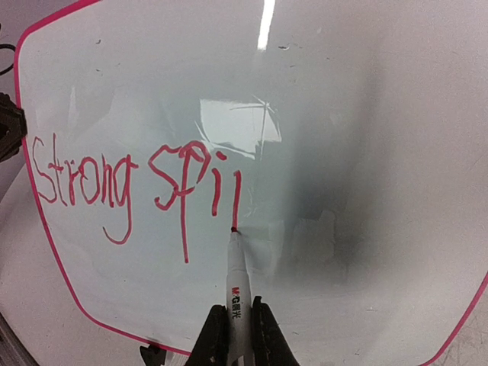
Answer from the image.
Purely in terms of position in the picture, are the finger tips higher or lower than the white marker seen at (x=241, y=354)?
Higher.
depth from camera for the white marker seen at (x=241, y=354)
6 cm.
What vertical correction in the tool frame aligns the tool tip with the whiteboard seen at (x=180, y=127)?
Up by 5 cm.
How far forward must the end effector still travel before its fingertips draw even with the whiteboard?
7 cm.
